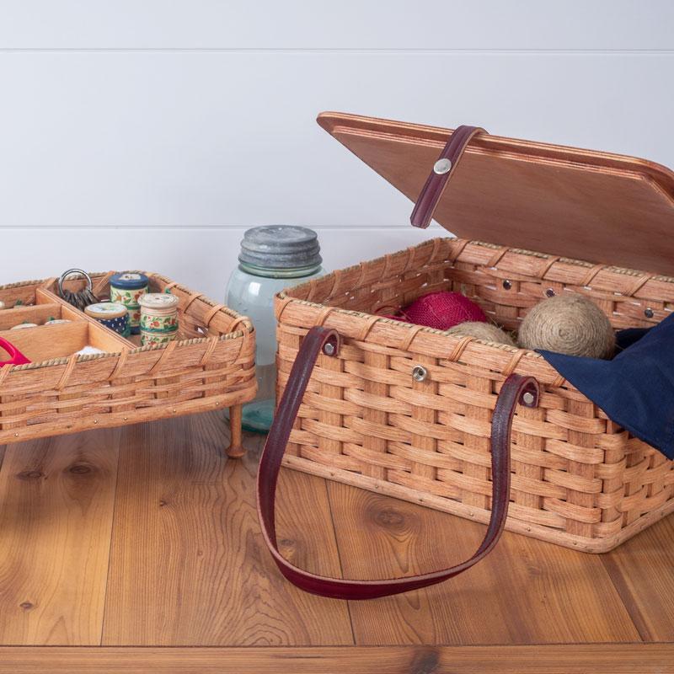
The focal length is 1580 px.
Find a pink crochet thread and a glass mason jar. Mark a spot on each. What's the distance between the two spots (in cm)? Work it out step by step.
Pink crochet thread: at (441, 311), depth ≈ 135.1 cm
Glass mason jar: at (257, 294), depth ≈ 137.7 cm
Gap across the image ≈ 16.0 cm
Depth gap = 137.7 − 135.1 = 2.6 cm
Distance = √(gap across the image² + depth gap²) = √(16.0² + 2.6²) = 16.2 cm
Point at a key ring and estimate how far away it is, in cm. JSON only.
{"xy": [79, 295], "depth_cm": 139.9}
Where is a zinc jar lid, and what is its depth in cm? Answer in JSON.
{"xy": [280, 247], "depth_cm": 135.9}
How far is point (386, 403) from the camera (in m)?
1.227
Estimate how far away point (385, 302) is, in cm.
138.4
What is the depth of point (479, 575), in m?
1.158
